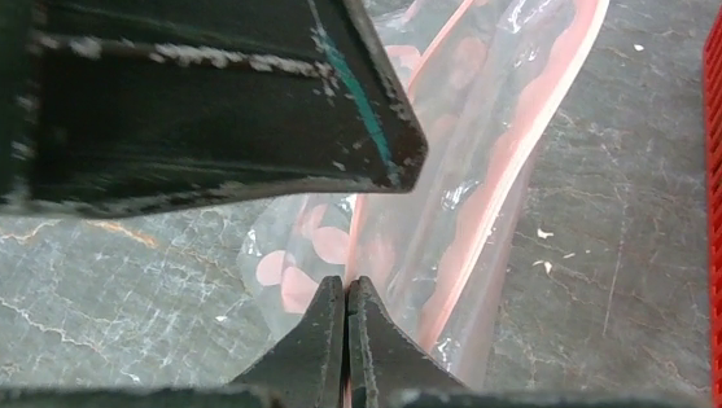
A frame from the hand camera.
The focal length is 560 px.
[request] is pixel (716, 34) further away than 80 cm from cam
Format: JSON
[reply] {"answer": false}
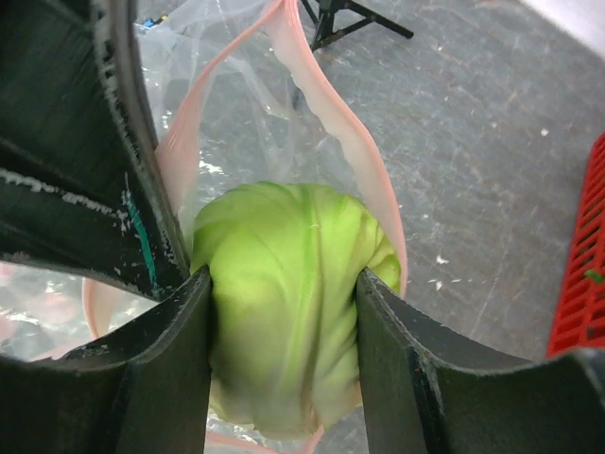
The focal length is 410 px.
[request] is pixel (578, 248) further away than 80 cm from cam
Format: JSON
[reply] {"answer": false}
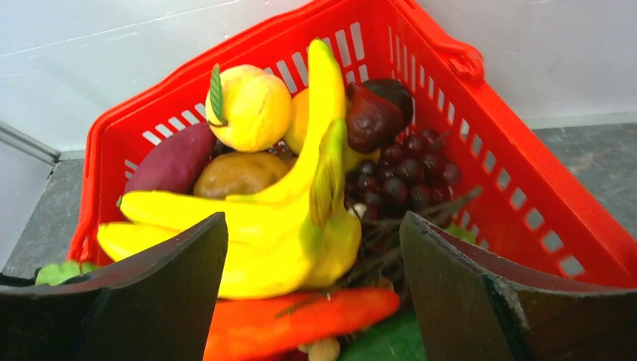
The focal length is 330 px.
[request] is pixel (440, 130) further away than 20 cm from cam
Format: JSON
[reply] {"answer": true}
